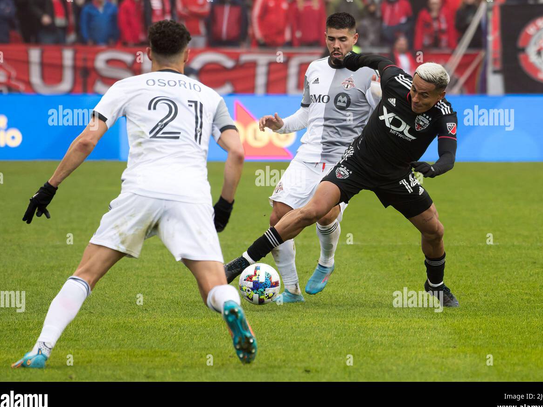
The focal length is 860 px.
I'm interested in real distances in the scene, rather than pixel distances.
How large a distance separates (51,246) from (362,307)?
451cm

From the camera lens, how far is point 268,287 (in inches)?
277

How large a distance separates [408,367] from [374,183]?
1963mm

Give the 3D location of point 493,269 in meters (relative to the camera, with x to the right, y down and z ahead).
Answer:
(2.25, 0.67, 8.71)

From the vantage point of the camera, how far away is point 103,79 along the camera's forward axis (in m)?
20.2

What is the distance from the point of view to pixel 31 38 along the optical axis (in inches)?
815

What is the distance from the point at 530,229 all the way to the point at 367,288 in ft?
13.7

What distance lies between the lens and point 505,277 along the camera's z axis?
326 inches

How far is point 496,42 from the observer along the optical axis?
67.8 feet

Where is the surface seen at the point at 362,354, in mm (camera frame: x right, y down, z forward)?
(578, 959, 5478)

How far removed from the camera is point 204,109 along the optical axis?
5.03 metres

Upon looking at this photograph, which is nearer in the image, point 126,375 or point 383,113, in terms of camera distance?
point 126,375

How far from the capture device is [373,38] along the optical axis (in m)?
21.2

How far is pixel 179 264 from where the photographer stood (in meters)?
9.11

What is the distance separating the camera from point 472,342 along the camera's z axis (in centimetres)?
580

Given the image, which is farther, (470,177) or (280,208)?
(470,177)

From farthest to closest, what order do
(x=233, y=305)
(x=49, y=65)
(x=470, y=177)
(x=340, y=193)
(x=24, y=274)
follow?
(x=49, y=65) > (x=470, y=177) > (x=24, y=274) > (x=340, y=193) > (x=233, y=305)

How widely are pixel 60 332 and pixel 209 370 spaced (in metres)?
0.89

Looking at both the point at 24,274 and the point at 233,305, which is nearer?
the point at 233,305

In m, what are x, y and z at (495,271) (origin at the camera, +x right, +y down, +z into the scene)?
(2.25, 0.68, 8.61)

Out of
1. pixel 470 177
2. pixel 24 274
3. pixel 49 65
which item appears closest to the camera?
pixel 24 274

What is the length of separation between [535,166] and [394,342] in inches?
502

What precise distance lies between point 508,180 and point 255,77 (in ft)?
23.7
